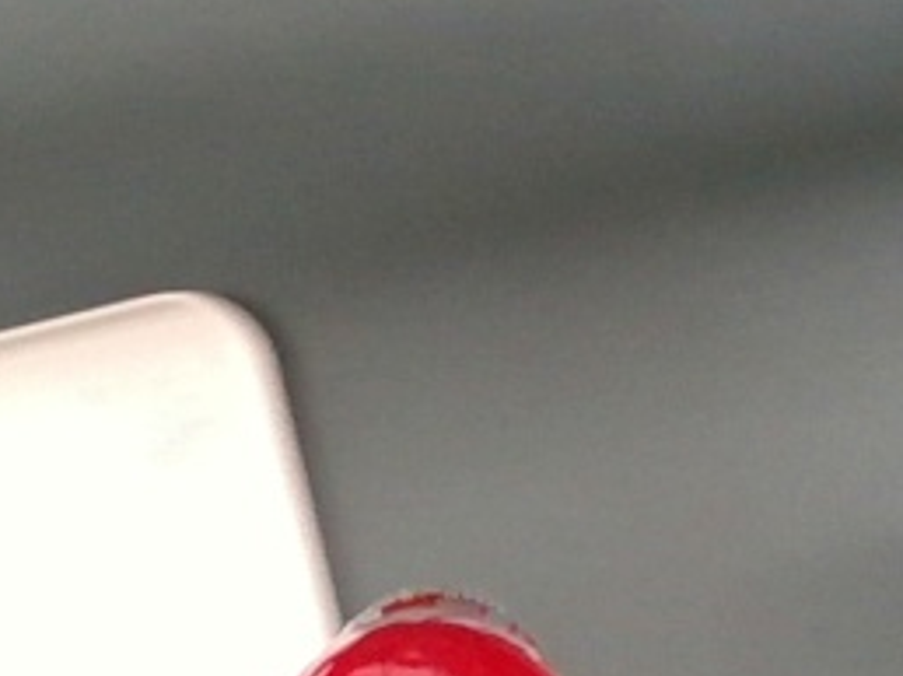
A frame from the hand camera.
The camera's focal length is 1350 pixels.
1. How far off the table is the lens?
It's 51.4cm up.
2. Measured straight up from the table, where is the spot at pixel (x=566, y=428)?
Its height is 0.0cm.
